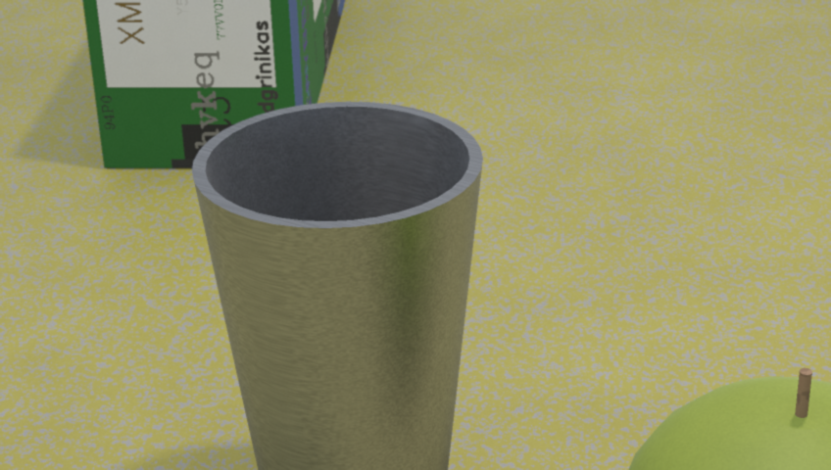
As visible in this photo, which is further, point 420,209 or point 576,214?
point 576,214

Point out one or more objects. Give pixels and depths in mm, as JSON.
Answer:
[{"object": "cup", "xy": [343, 291], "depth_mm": 349}]

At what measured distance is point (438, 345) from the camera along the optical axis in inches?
14.59

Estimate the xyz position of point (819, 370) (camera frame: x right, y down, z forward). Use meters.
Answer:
(0.114, 0.038, 0.456)

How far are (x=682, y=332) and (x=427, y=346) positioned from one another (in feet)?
0.433

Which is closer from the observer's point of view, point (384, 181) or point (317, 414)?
point (317, 414)

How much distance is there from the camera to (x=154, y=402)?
0.450 meters

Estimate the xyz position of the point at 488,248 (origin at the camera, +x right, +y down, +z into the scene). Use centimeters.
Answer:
(2.4, 0.4, 52.4)

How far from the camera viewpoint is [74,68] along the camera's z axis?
66.8 cm

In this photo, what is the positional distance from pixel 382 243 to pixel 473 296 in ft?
0.511

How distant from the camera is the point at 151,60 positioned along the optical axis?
0.561 metres

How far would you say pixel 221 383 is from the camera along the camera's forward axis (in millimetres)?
458

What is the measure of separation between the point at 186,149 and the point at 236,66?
0.038 meters

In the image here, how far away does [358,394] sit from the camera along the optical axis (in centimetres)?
36.6

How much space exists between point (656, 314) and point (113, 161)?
21.0 centimetres

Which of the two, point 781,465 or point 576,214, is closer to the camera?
point 781,465

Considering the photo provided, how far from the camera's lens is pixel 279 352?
1.191 ft

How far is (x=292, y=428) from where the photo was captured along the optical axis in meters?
0.375
